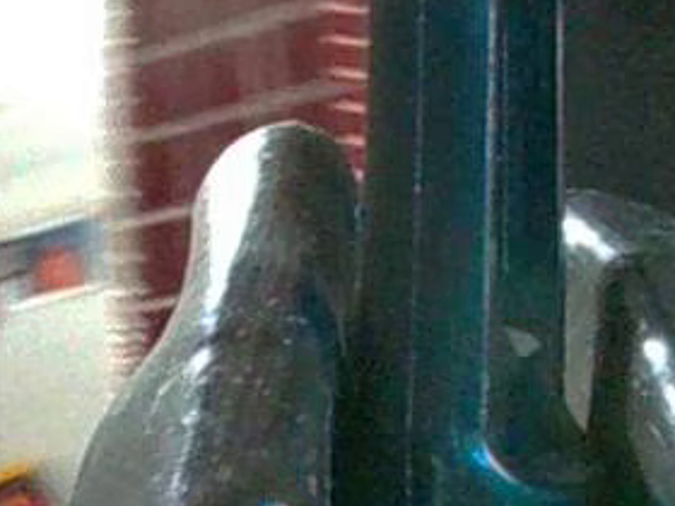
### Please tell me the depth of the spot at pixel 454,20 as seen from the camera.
Close to 75 mm.

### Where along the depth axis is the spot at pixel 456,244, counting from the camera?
Somewhere near 71 mm.

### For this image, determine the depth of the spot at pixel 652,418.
Maybe 63 mm.

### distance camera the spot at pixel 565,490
Around 64 mm.

